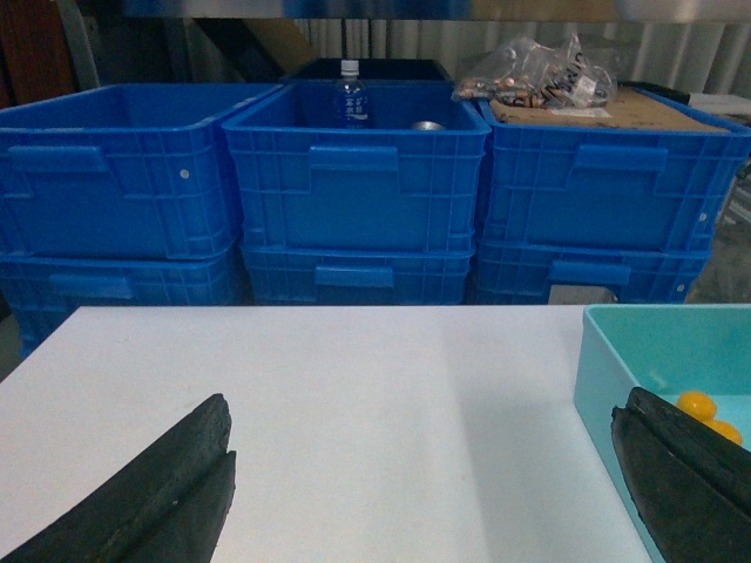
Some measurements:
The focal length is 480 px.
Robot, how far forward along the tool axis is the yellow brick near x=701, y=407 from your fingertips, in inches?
The yellow brick near x=701, y=407 is 7.6 in ahead.
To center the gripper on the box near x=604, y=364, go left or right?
Right!
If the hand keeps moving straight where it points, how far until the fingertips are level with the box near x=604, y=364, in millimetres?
216 mm in the pointing direction.
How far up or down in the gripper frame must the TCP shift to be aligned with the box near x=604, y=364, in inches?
You'd move 6.6 in down.
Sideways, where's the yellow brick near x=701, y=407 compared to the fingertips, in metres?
From here, 0.235 m right.
